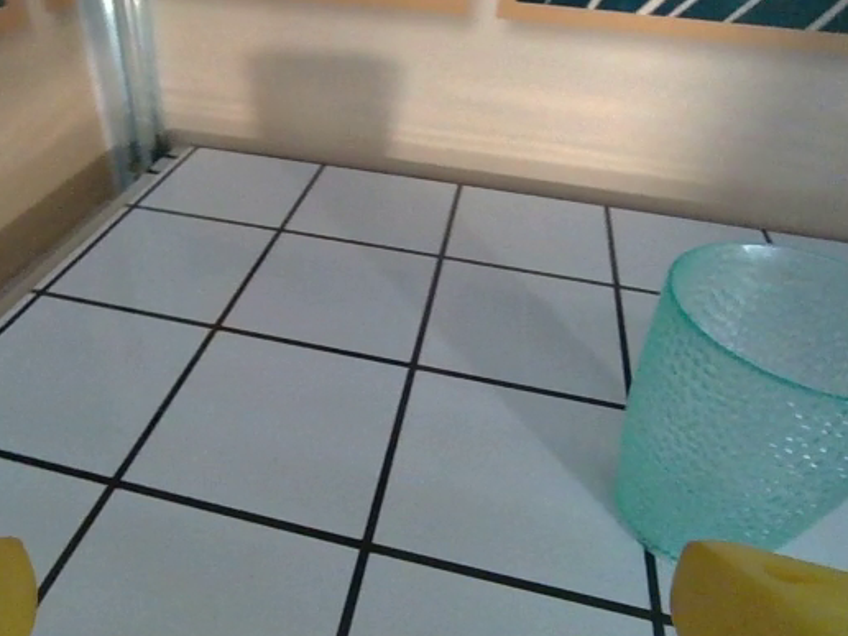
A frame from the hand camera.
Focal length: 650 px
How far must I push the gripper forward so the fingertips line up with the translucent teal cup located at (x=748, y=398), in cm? 7.8
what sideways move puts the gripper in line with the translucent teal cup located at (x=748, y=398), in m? 0.106 to the right
